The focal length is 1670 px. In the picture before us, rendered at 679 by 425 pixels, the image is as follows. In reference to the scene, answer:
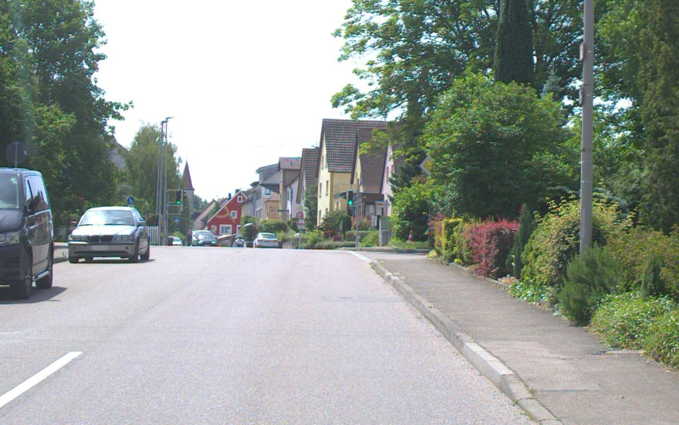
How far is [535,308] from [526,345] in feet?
17.3

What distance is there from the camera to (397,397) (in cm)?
1266

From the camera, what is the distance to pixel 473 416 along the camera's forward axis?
456 inches

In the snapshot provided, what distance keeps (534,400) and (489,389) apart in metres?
1.23

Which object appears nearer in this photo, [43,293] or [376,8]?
[43,293]

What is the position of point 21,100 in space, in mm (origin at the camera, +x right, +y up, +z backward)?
(-10196, 3568, -53337)

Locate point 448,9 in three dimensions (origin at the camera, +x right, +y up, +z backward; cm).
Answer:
(418, 774, -6400)

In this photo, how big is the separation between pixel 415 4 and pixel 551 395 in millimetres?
55941

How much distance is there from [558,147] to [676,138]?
6.97 metres

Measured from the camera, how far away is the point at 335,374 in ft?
46.7

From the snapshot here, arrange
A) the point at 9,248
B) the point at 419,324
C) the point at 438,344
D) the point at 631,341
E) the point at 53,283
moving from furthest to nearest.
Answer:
the point at 53,283, the point at 9,248, the point at 419,324, the point at 438,344, the point at 631,341

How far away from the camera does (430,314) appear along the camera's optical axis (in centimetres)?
2234

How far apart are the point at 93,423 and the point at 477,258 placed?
2122 centimetres

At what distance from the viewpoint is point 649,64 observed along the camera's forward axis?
53.7 m

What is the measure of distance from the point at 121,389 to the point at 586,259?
339 inches

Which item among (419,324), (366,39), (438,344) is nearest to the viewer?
(438,344)

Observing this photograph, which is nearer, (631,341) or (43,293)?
(631,341)

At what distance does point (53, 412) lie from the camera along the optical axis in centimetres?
1135

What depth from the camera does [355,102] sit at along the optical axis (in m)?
65.2

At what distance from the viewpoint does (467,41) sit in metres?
67.7

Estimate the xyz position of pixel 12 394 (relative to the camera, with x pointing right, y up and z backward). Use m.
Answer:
(-2.41, -1.33, -12.31)

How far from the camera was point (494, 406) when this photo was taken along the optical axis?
479 inches

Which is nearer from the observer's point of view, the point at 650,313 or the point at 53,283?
the point at 650,313
